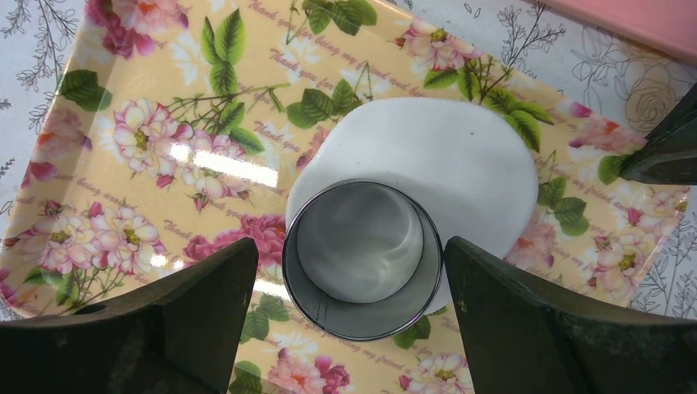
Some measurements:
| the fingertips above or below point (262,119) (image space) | below |
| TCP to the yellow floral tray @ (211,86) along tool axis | 74 mm |
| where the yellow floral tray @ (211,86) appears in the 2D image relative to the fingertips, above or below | above |
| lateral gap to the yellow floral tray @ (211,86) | left by 69 mm |
